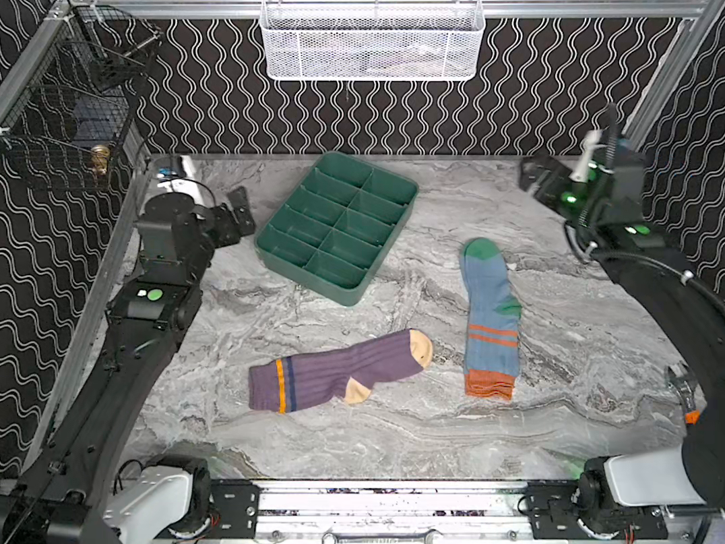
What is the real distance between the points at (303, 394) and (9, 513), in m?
0.514
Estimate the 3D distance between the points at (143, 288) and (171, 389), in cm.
38.8
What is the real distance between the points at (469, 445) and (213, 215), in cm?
55.5
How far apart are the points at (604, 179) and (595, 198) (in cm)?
2.7
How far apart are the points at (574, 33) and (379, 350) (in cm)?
73.9
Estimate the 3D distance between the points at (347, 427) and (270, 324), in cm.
23.7
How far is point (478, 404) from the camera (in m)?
0.865
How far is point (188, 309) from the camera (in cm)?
57.6
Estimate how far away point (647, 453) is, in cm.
58.6
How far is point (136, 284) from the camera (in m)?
0.594
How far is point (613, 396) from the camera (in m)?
0.872
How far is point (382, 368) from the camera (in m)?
0.905
